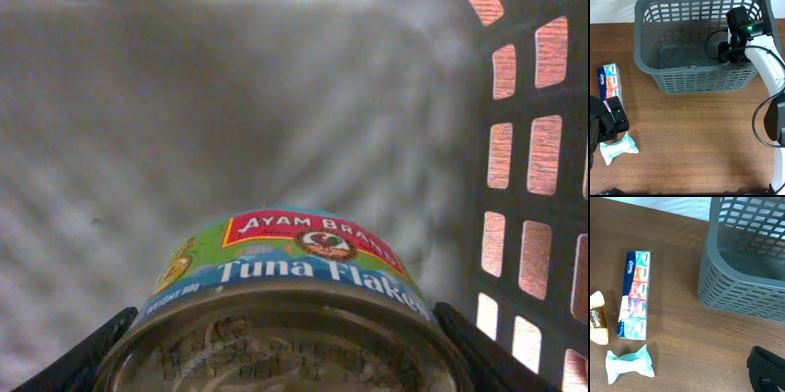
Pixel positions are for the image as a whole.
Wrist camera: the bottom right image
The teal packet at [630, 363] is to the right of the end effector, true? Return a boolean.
False
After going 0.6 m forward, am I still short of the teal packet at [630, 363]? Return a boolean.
False
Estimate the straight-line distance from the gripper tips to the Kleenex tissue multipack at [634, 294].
16.1 in, roughly.
